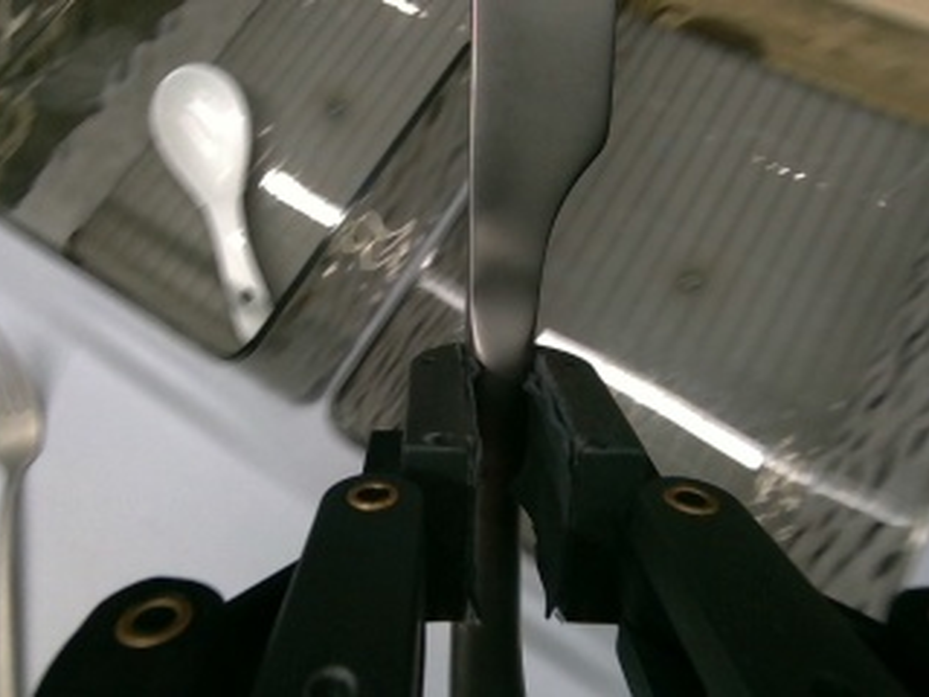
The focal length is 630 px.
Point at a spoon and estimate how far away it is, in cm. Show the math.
Position in the image: (198, 108)
Endpoints: (188, 65), (243, 341)
Size in pixels = sqrt((243 - 188)^2 + (341 - 65)^2) = 281 px
True size: about 13.1 cm
Distance = focal length * true size / size in pixels = 630 * 13.1 / 281 = 29.4 cm
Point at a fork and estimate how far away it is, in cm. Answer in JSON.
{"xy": [4, 384], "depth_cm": 28.4}
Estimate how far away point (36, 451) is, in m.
0.273
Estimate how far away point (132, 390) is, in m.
0.276
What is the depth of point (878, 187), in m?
0.263
